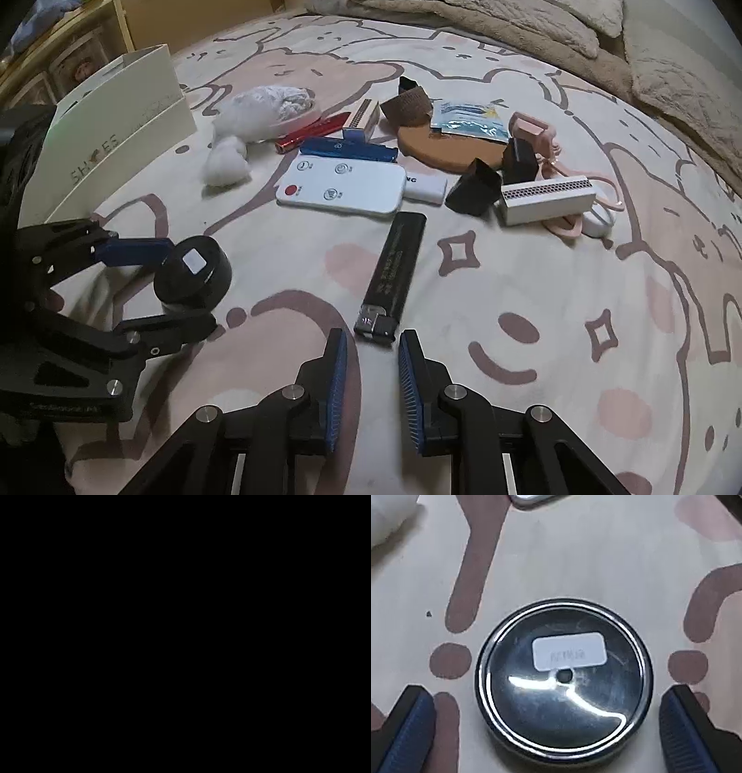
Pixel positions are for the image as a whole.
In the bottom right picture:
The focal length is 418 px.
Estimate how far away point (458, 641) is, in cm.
13.0
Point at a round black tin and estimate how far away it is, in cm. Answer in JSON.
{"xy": [563, 688], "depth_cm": 10.8}
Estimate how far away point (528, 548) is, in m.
0.151
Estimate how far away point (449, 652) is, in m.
0.128
